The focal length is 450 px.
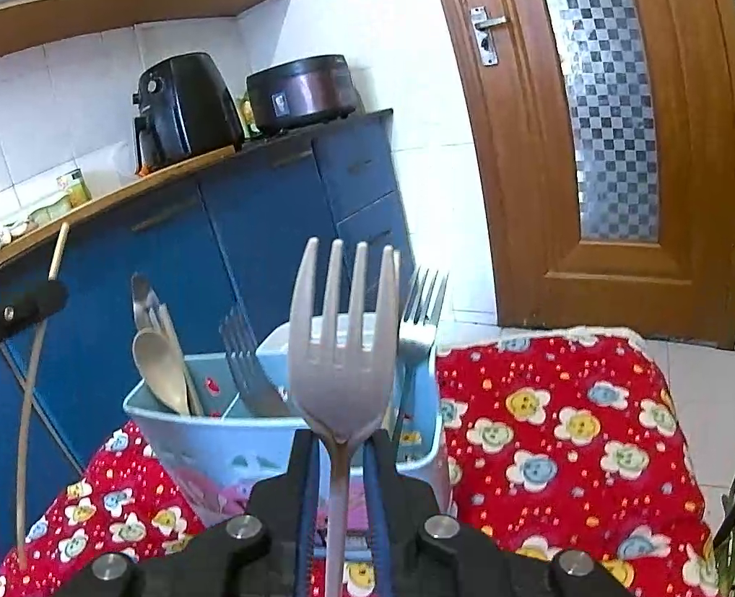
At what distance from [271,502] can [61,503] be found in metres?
0.436

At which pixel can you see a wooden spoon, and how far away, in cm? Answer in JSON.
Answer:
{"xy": [160, 360], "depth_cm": 27.5}

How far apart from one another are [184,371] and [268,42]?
1539mm

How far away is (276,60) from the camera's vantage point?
145.2 centimetres

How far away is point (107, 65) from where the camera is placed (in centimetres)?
103.2

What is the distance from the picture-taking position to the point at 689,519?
0.212 m

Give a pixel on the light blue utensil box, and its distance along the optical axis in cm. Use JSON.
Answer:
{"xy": [221, 444], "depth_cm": 22.2}

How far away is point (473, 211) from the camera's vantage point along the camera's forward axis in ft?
4.592

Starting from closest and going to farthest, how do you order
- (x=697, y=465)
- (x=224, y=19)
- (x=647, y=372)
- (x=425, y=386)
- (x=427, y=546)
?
(x=427, y=546) → (x=425, y=386) → (x=647, y=372) → (x=697, y=465) → (x=224, y=19)

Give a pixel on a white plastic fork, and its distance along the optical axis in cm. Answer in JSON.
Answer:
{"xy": [343, 390], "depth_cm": 11.1}

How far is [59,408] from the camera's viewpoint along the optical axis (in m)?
0.577

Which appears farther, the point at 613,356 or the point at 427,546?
the point at 613,356

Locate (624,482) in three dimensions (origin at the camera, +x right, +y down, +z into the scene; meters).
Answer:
(0.187, 0.127, 0.259)

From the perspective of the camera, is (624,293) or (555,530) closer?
(555,530)

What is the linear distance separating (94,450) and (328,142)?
928 millimetres

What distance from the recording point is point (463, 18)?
3.519ft

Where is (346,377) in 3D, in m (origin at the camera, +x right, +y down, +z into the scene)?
(-0.005, 0.020, 0.111)

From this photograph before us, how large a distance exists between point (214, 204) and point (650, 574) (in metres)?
0.886

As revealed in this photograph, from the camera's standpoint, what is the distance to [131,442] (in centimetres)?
44.0

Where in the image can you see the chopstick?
(26, 412)

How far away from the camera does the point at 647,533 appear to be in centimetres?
21.7

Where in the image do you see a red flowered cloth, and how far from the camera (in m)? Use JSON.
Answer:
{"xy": [567, 450], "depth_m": 0.307}
